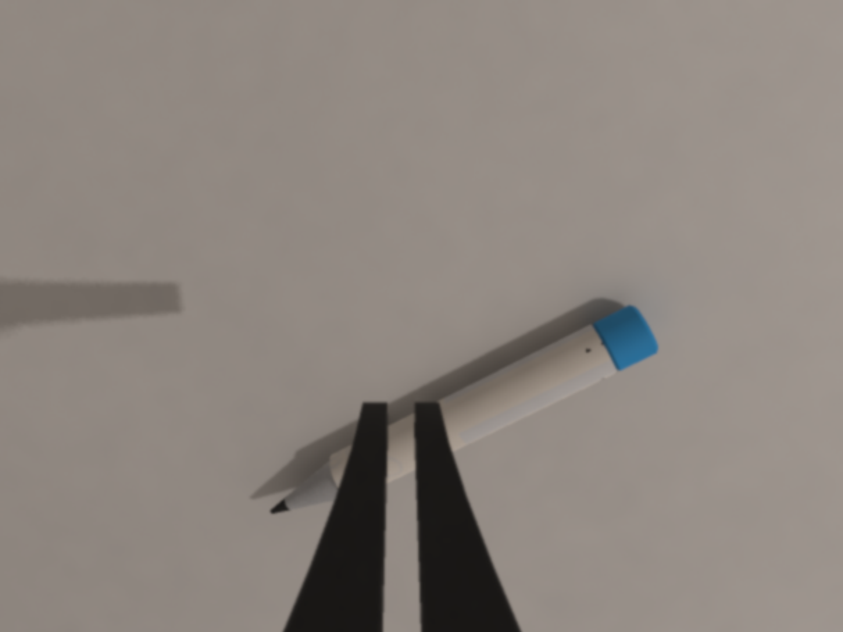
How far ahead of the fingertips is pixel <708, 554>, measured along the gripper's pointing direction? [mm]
about 73 millimeters

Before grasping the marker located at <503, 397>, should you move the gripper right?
yes

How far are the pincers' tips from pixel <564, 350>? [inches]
about 3.0 inches

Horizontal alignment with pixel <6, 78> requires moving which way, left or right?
left

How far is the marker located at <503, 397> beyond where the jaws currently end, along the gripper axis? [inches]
about 2.1 inches

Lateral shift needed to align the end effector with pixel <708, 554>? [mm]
113 millimeters right

